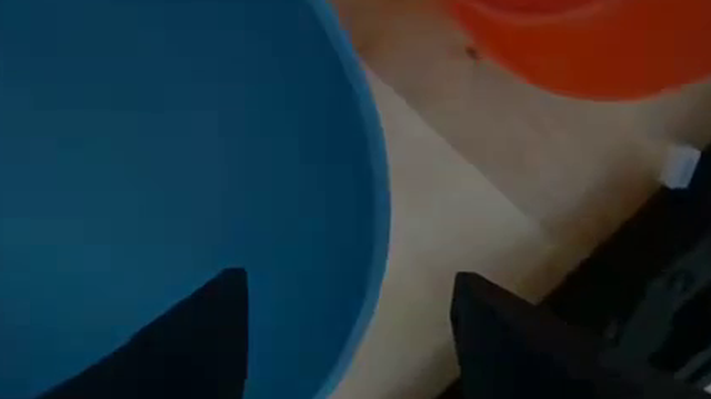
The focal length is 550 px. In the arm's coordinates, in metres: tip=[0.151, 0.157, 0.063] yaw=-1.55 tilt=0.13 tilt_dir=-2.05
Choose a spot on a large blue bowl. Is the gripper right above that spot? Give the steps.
Large blue bowl: pixel (69, 114)
Going straight down, the gripper lands at: (341, 252)
Error right in the picture ≈ -0.073 m
Error up in the picture ≈ 0.018 m
Picture right, in the arm's axes = (cos(yaw), sin(yaw)) = (cos(-1.55), sin(-1.55)) = (0.021, -1.000)
Picture up, in the arm's axes = (-sin(yaw), cos(yaw)) = (1.000, 0.021)
Move = error right · picture right + error up · picture up = -0.073 · (0.021, -1.000) + 0.018 · (1.000, 0.021) = (0.016, 0.073) m
Goal = tip + move = (0.151, 0.157) + (0.016, 0.073) = (0.167, 0.230) m
Length of the move = √(0.016² + 0.073²) = 0.075 m
Lined up (within 0.02 m)? 0.075 ≥ 0.02, so no
